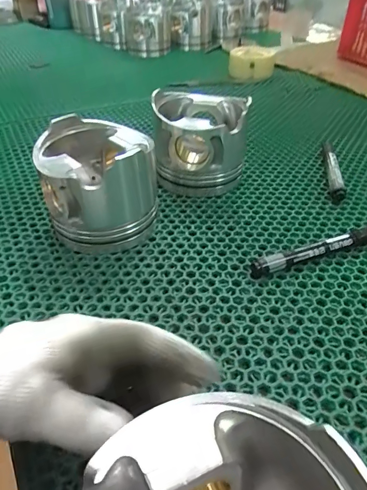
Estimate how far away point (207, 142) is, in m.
0.410
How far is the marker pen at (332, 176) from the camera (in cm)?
48.3
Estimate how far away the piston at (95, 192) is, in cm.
37.2
